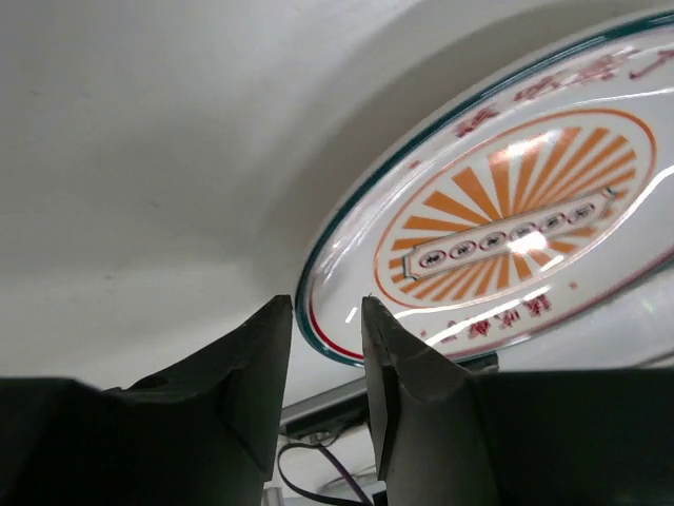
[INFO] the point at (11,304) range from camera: 140 mm
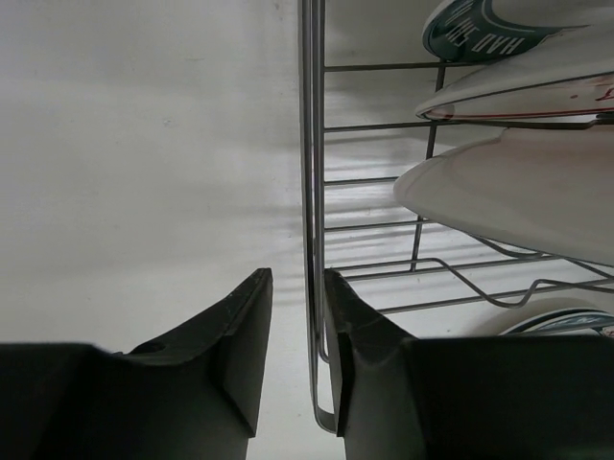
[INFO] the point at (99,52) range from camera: 177 mm
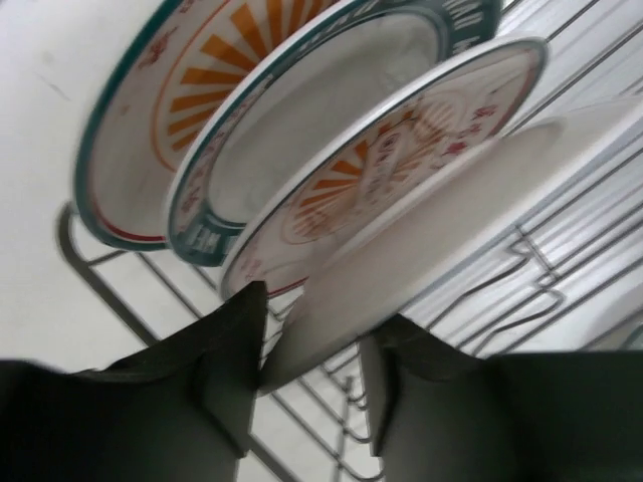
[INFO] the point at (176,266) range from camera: 308 mm
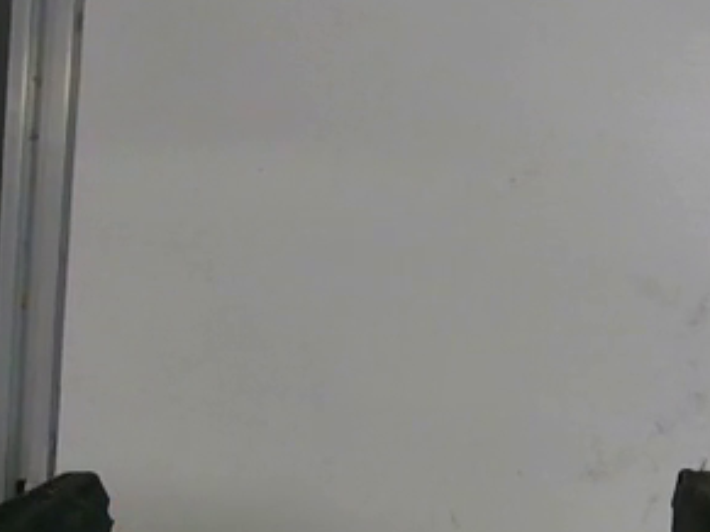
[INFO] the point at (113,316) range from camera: 444 mm
